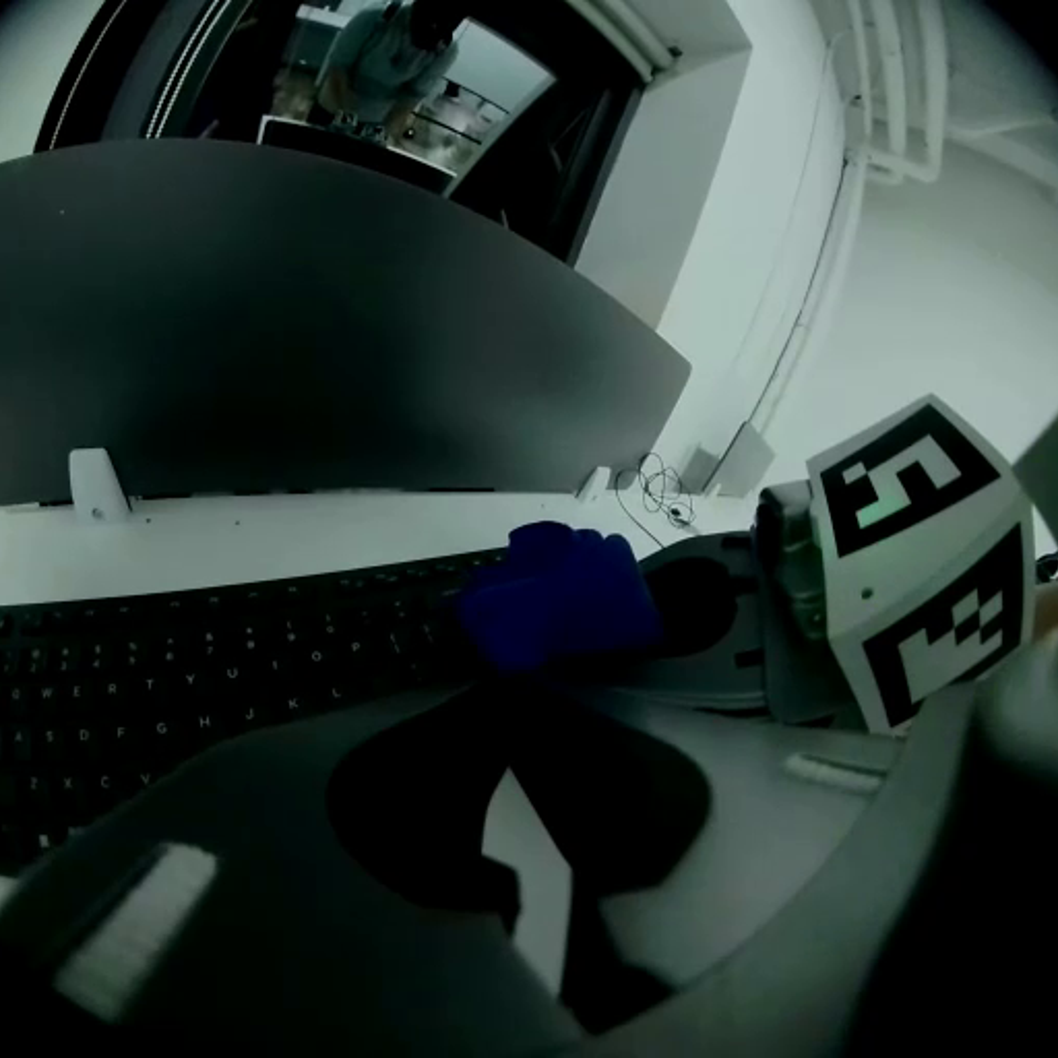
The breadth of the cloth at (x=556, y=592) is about 79 mm.
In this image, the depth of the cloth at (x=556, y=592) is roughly 121 mm.
